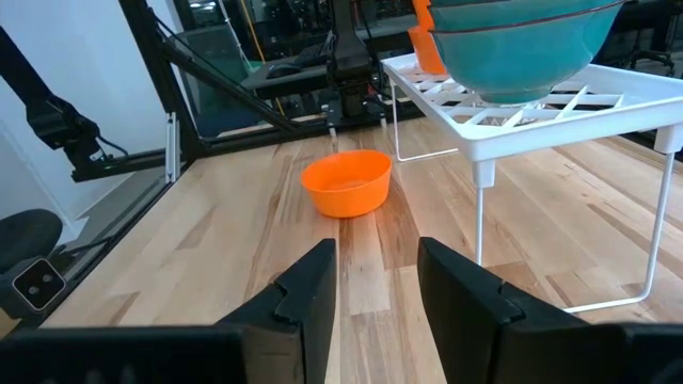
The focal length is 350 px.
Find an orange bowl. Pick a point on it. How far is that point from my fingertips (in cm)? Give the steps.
Where the fingertips would meet: at (380, 252), depth ≈ 10.9 cm
Orange bowl: at (345, 180), depth ≈ 50.5 cm
Ahead = object depth - fingertip depth = 50.5 - 10.9 = 39.6 cm
Right of the fingertips ≈ -1.3 cm
Down from the fingertips ≈ -3.7 cm
Total distance = √(ahead² + right² + down²) = √(39.6² + (-1.3)² + (-3.7)²) = 39.8 cm
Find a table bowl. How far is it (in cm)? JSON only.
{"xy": [508, 60], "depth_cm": 20.6}
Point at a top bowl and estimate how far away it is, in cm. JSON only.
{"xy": [477, 16], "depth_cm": 19.9}
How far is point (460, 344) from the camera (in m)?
0.075
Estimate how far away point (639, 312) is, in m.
0.246
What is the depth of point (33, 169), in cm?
220.5
